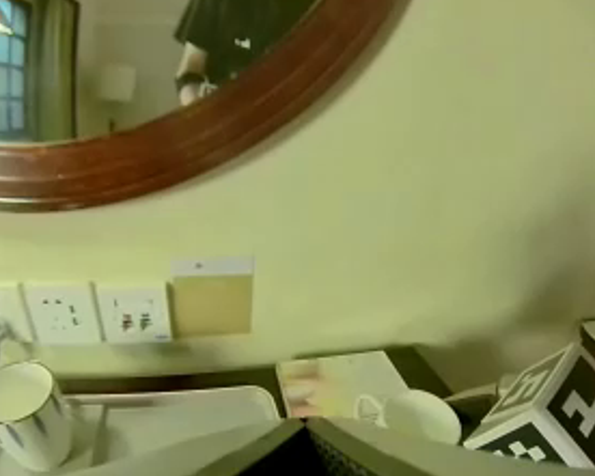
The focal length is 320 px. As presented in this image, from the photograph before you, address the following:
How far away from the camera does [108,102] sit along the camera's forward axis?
0.947 feet

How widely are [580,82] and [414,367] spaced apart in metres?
0.604

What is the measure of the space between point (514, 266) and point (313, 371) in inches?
17.50

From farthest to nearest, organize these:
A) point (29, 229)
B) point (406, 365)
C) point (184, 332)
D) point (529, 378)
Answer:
point (406, 365) → point (184, 332) → point (29, 229) → point (529, 378)

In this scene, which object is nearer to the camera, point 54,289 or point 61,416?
point 61,416

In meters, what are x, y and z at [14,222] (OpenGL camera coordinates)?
(-0.329, 0.021, -0.308)

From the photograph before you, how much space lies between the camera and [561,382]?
0.491ft

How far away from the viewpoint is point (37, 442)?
21.3 centimetres

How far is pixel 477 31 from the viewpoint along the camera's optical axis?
1.239 feet

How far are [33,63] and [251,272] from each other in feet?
1.128

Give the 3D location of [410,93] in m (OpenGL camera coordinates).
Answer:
(0.144, 0.187, -0.388)

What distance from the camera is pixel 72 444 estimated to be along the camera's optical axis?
26.3cm

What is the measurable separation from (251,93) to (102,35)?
16.2 centimetres

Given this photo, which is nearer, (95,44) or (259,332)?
(95,44)

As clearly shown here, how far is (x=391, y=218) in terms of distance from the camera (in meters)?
0.446

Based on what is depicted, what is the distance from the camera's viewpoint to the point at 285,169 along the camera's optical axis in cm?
38.1

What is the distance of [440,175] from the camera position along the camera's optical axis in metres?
0.444

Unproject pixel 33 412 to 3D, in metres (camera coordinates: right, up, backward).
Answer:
(-0.223, -0.144, -0.206)

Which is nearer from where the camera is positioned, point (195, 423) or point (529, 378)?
point (529, 378)

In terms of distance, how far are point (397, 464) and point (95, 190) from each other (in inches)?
13.77

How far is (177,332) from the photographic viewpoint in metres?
0.415

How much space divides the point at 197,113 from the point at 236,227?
0.140 metres

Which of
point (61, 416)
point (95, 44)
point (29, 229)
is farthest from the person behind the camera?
point (29, 229)
